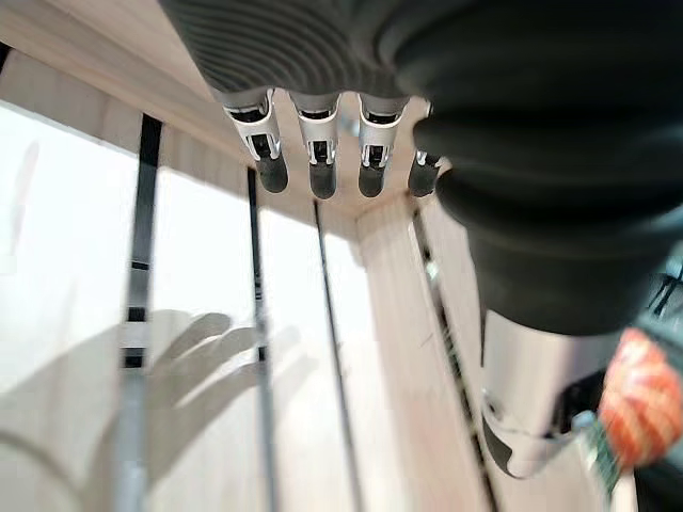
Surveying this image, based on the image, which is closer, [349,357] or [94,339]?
[94,339]

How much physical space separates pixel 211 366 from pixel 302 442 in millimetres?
106

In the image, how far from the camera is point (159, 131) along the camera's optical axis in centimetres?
23.8

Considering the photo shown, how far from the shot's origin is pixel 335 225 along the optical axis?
0.39 meters

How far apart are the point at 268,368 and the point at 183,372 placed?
0.07 metres

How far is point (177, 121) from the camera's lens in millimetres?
243

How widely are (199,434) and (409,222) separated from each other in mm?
281

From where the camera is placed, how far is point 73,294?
18.3 cm

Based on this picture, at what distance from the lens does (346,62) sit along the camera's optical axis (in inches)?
2.44

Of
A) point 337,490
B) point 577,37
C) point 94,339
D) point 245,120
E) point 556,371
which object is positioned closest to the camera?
point 577,37

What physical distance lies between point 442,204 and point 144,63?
0.25m

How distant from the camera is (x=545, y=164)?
44 millimetres

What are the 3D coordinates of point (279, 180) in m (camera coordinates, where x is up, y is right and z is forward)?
(0.045, -0.034, 0.158)

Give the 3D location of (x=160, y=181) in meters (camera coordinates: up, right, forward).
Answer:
(0.070, -0.141, 0.247)

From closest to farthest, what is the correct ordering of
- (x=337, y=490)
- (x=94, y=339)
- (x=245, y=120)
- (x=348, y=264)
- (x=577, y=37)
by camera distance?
1. (x=577, y=37)
2. (x=245, y=120)
3. (x=94, y=339)
4. (x=337, y=490)
5. (x=348, y=264)

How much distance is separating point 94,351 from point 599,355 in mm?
226

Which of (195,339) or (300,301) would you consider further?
(300,301)

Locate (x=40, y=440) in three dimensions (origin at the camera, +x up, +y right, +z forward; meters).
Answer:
(-0.079, -0.150, 0.159)

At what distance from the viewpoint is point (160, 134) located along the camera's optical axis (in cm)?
23.9

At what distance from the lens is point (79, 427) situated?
0.565 feet

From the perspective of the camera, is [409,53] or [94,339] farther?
[94,339]

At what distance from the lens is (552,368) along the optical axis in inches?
2.42

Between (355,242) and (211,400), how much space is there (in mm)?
240
